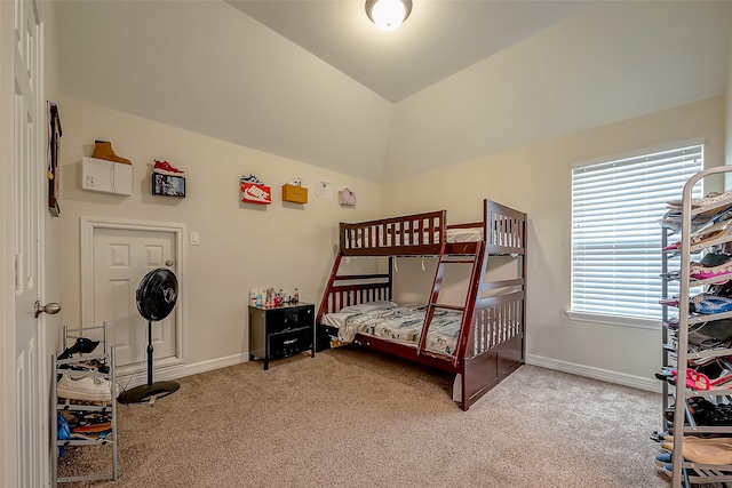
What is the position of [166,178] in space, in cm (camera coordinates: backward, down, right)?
(-278, -60, -183)

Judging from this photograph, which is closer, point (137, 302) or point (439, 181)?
point (137, 302)

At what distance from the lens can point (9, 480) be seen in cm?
75

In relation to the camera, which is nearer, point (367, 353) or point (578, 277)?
point (578, 277)

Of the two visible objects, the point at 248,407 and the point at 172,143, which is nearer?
the point at 248,407

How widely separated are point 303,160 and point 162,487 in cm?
327

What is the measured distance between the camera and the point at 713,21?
214 cm

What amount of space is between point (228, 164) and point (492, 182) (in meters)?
3.02

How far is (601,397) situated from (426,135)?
3.23 m

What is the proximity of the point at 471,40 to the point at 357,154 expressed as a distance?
195cm

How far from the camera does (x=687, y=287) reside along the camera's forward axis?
1328 millimetres

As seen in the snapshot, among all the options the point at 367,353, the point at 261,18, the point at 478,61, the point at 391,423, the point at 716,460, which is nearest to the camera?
the point at 716,460

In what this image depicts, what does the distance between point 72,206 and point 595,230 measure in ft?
15.1

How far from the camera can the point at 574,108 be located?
115 inches

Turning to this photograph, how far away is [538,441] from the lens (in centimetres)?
190

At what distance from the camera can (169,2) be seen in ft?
7.34

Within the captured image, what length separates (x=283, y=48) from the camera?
2793mm

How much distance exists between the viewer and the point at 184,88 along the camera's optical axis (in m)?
2.71

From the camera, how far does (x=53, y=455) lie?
1.50 meters

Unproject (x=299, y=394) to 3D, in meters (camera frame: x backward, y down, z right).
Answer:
(-2.54, 1.26, -0.56)

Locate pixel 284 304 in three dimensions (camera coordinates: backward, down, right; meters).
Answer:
(-3.48, 0.69, -0.94)

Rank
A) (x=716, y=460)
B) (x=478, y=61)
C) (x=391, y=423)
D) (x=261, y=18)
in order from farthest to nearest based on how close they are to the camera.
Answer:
(x=478, y=61) > (x=261, y=18) > (x=391, y=423) > (x=716, y=460)

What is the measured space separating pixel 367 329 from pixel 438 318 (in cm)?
82
